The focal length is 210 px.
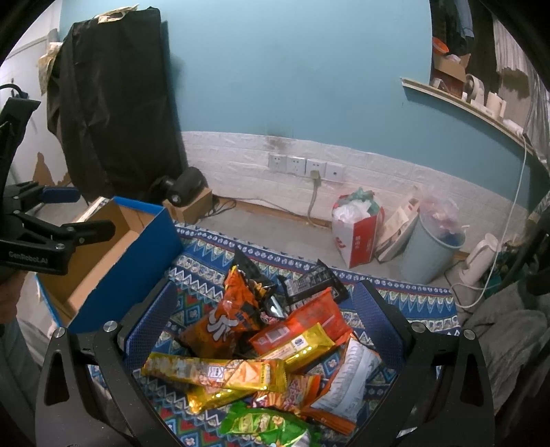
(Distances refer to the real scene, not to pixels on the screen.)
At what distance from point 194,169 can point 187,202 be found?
0.669ft

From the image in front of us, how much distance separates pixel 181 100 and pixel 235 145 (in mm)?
376

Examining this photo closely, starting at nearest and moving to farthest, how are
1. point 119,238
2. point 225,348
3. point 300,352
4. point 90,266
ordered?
point 300,352, point 225,348, point 90,266, point 119,238

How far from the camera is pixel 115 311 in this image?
26.9 cm

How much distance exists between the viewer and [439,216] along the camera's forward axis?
0.55m

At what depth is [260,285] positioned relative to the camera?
304mm

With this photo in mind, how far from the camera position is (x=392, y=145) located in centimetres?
65.6

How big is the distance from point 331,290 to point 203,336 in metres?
0.21

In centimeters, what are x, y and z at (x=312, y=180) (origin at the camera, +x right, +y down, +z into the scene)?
(20.2, -18.3, 89.4)

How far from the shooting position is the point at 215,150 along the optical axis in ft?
3.25

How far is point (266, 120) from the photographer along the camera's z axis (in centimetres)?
80.2

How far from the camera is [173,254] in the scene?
411mm

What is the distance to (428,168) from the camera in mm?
630

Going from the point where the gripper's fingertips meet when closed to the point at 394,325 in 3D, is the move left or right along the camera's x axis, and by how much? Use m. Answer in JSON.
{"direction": "right", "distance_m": 0.050}

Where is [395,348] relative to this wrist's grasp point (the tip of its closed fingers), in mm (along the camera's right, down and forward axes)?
(49, 12, -70)

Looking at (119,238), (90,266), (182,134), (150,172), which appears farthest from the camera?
(182,134)

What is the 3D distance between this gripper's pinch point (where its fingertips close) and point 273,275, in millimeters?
268

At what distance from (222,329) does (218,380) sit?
69 mm

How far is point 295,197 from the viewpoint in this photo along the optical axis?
0.99 meters

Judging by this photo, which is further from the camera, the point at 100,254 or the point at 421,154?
the point at 421,154

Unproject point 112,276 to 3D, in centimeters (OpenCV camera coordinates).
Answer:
(-24.1, 8.5, 26.3)

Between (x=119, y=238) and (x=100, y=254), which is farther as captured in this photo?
(x=119, y=238)

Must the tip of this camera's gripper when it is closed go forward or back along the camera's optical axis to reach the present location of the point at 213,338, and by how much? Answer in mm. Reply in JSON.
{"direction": "forward", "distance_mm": 109}

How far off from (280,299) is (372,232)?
1.726 ft

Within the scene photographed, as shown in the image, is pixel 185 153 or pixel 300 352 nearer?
pixel 300 352

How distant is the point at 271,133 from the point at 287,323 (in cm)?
75.4

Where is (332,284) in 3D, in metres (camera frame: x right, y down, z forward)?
(0.114, 0.105, 0.340)
